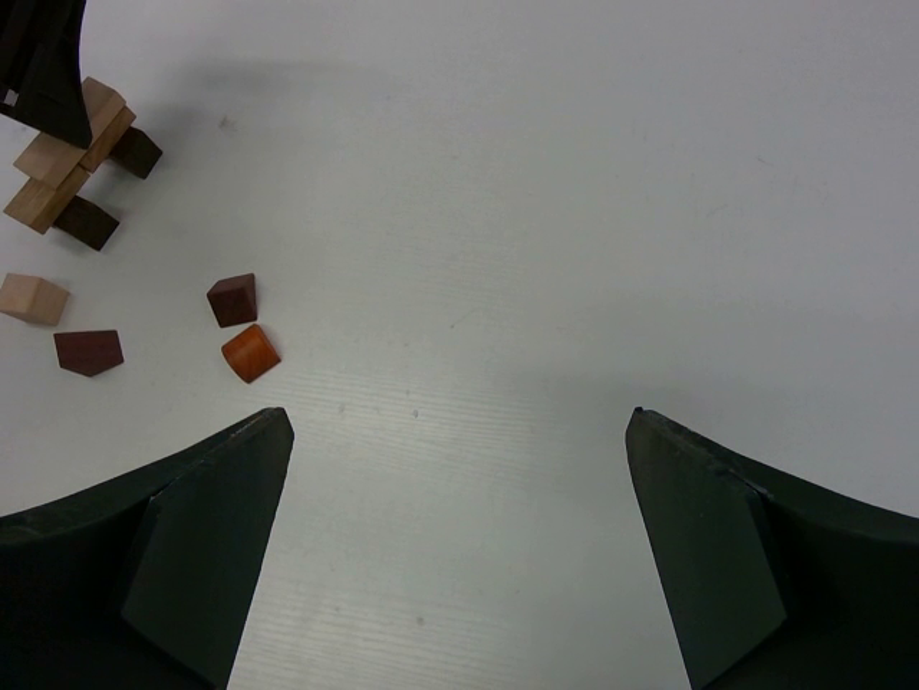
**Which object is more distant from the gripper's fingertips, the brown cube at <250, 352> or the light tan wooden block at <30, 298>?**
The light tan wooden block

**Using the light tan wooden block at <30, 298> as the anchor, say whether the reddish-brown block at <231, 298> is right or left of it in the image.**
Right

